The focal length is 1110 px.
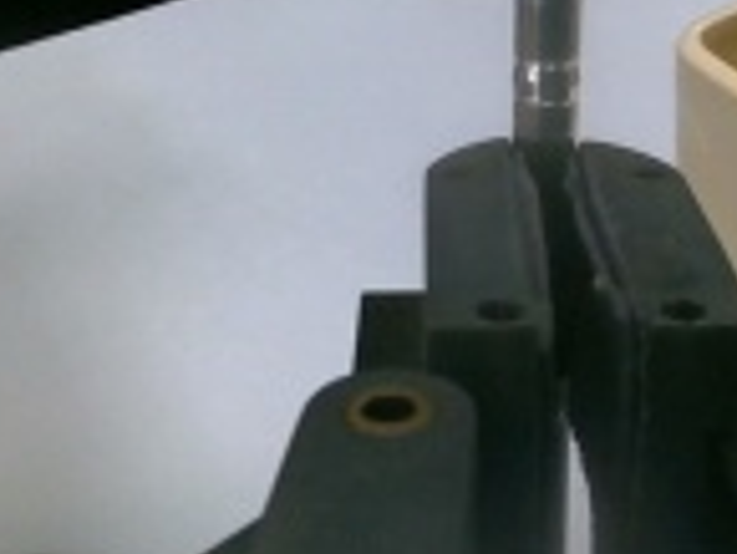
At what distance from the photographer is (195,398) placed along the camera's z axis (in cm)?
35.2

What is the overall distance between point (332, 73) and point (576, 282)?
43.0cm

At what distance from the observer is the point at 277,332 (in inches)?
14.54

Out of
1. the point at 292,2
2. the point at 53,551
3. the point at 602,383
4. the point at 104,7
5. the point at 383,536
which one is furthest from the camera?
the point at 104,7

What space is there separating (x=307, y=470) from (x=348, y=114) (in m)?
0.416

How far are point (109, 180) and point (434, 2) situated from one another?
0.189 m

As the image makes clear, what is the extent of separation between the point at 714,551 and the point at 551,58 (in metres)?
0.039

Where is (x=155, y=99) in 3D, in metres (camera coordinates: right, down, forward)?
(-0.097, -0.083, 0.512)

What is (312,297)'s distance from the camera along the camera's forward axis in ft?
1.247

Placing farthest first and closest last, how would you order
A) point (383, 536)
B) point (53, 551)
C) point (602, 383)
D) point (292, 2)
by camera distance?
point (292, 2), point (53, 551), point (602, 383), point (383, 536)

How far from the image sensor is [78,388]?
0.365m

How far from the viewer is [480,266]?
7.9cm

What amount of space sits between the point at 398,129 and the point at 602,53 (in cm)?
10.0

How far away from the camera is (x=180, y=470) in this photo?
32.9 centimetres

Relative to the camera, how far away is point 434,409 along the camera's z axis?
68mm

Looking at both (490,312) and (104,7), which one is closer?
(490,312)

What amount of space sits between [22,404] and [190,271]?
73 millimetres

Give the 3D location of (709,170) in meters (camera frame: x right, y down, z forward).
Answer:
(0.080, -0.025, 0.254)

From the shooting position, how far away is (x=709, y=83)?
241mm

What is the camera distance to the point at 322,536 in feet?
0.189

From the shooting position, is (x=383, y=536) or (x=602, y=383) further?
(x=602, y=383)

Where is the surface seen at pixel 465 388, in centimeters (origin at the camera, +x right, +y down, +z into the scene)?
(0.7, 0.7, 7.4)

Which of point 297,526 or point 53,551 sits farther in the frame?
point 53,551
